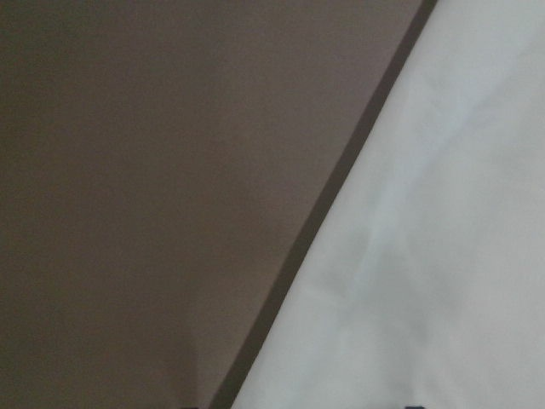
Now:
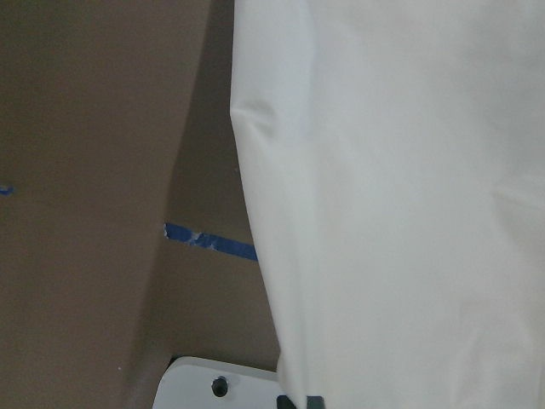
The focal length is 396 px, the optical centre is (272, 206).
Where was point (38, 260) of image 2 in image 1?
out of view
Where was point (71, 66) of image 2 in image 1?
[10, 210]
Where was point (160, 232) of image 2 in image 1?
out of view
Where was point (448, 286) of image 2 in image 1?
out of view
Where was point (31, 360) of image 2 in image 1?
out of view
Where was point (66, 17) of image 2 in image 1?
[25, 134]
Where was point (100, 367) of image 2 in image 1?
out of view
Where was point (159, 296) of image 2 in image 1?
out of view
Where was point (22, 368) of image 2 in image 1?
out of view
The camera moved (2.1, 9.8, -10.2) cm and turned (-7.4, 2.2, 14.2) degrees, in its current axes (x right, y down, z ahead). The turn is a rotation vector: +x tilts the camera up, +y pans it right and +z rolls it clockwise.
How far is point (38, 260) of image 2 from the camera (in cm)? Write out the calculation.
In image 1: out of view, so can't triangulate
Estimated depth ≈ 25.9 cm
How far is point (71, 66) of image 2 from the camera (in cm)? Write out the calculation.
In image 1: (10, 210)
Lens distortion: small
With the camera's turn undone = (10, 210) rotated by (7.4, -2.2, -14.2) degrees = (-8, 226)
Shift in y = 226 − 66 = 160 px
Pixels from centre = 226 − 206 = 20 px
Depth = (focal length × move down − pixels from centre × move ahead) ÷ shift = (396 × 9.8 − 20 × (-10.2)) ÷ 160 = (3880.8 − (-204)) ÷ 160 = 4084.8 ÷ 160 = 25.5 cm
